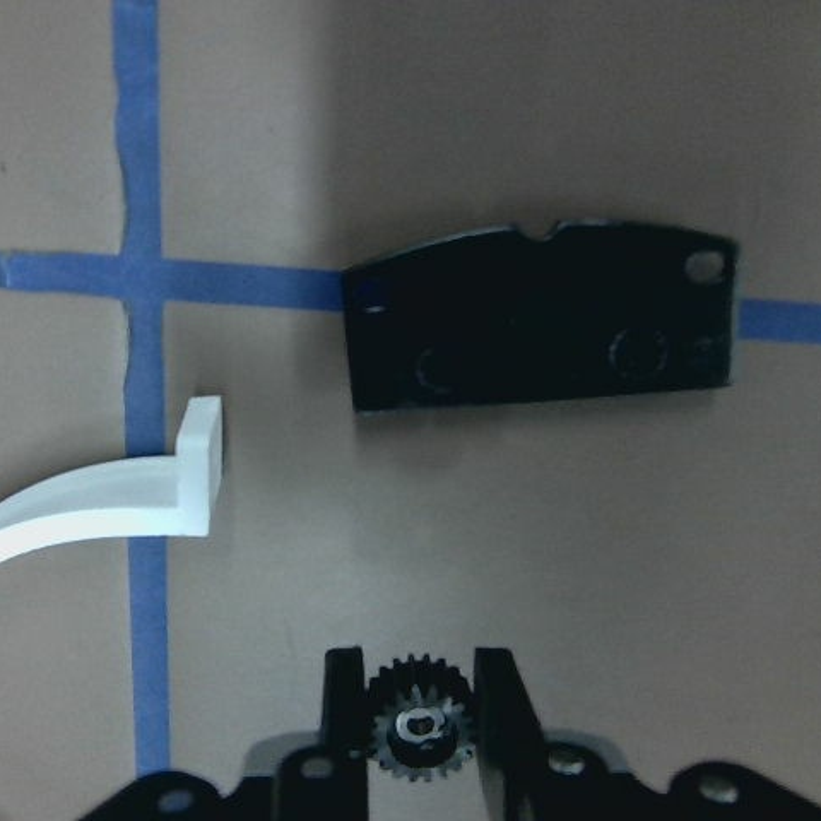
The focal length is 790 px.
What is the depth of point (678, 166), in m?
0.180
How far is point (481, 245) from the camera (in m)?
0.175
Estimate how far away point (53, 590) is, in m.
0.214
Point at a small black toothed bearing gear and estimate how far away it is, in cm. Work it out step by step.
Location: (418, 696)
Endpoints: (372, 718), (472, 718)
Apparent size = 472 - 372 = 100 px
Physical size ≈ 1.7 cm
Depth = focal length × physical size / apparent size = 790 × 1.7 / 100 = 13.4 cm
